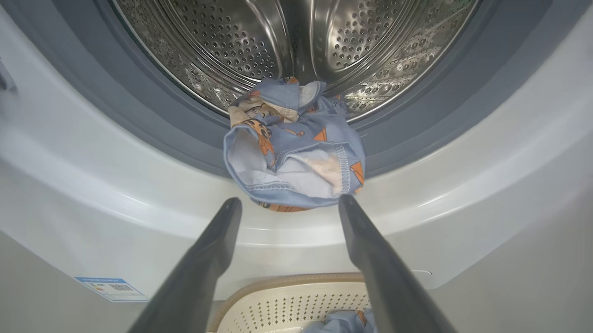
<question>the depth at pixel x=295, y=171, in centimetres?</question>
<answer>About 16.6 cm from the camera.</answer>
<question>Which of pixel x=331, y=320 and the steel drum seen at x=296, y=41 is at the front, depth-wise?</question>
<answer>Closer: pixel x=331, y=320</answer>
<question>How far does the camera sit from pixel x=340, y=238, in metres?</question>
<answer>Maybe 0.260 m.</answer>
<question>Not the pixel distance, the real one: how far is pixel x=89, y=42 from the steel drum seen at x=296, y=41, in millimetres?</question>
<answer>Looks like 389 mm.</answer>
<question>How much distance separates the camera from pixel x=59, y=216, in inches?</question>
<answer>7.6 in from the camera.</answer>
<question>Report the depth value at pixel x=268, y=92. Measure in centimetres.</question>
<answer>Around 29.9 cm.</answer>
